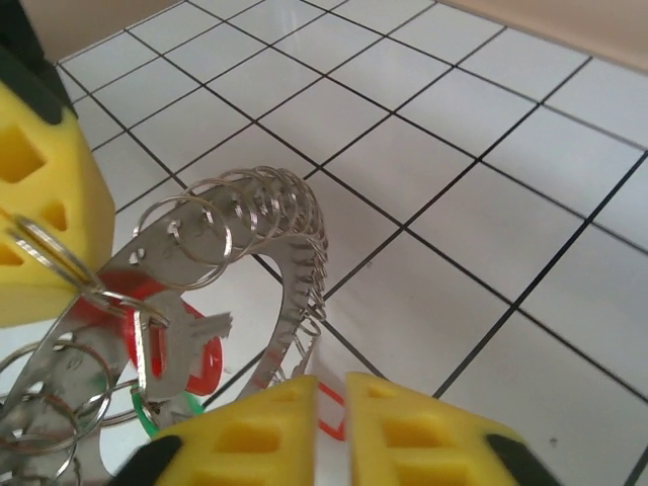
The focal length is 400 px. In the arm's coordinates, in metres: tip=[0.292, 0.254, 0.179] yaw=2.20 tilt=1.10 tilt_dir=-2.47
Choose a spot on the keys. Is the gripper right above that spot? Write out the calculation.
Keys: at (187, 339)
Going straight down, the gripper lands at: (355, 481)
Offset right in the image ~ -0.039 m
Offset up in the image ~ 0.016 m
Image right, in the arm's axes = (cos(yaw), sin(yaw)) = (cos(2.20), sin(2.20)) = (-0.589, 0.808)
Image up, in the arm's axes = (-sin(yaw), cos(yaw)) = (-0.808, -0.589)
Move = offset right * image right + offset up * image up = -0.039 * (-0.589, 0.808) + 0.016 * (-0.808, -0.589) = (0.010, -0.041) m
Target = tip + move = (0.292, 0.254) + (0.010, -0.041) = (0.302, 0.213) m
Length of the move = sqrt(0.010**2 + (-0.041)**2) = 0.042 m
Lined up (within 0.02 m)? 0.042 >= 0.02, so no
